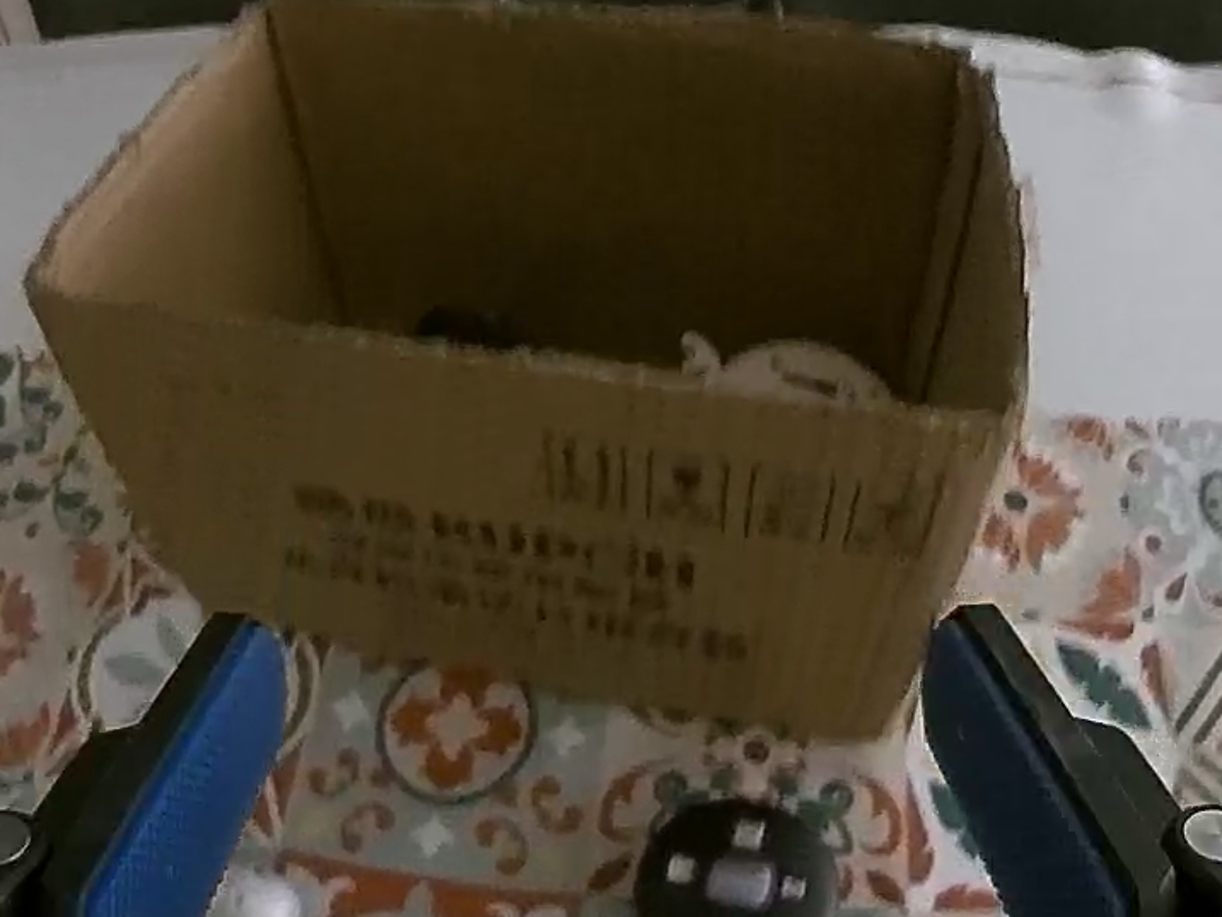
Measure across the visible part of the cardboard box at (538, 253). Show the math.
True size ≈ 19.9 cm
Endpoints: (473, 665), (577, 9)
Size in pixels = √((577 − 473)² + (665 − 9)²) = 664 px
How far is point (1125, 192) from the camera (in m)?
0.479
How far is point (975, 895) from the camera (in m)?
0.258
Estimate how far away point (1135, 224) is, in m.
0.461
